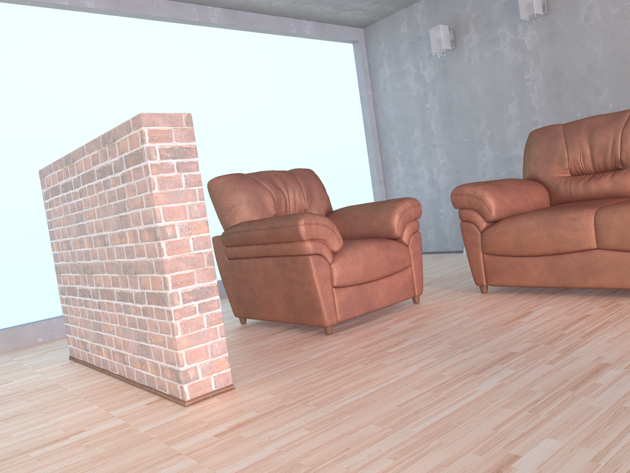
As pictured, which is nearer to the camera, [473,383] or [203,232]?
[473,383]

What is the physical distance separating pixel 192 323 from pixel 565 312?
1.69 meters

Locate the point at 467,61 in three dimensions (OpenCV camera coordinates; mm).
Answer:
(1394, -1597, 4995)

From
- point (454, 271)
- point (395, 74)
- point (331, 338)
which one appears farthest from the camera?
point (395, 74)

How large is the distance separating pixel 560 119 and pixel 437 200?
141 cm

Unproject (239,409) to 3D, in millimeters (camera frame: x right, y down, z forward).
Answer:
(-258, 589, 1856)

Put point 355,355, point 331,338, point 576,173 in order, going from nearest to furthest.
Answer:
point 355,355
point 331,338
point 576,173

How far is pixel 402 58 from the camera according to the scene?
554cm

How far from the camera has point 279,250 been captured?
2.78 m

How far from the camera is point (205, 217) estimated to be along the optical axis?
205 cm

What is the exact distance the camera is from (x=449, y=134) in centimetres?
525

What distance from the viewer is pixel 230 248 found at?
3.14 meters

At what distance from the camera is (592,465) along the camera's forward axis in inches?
47.0

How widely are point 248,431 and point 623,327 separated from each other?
1531 millimetres

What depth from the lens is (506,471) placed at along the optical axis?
1221 millimetres

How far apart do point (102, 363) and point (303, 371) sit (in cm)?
107

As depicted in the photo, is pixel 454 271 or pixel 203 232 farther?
pixel 454 271

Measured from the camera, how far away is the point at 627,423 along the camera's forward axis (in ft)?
4.47

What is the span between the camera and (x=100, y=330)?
2.58 m

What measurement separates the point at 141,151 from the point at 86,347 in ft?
4.33

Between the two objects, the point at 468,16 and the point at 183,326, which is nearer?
the point at 183,326

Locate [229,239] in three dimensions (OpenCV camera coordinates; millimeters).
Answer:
(-488, 19, 3103)

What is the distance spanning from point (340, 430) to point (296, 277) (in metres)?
1.25
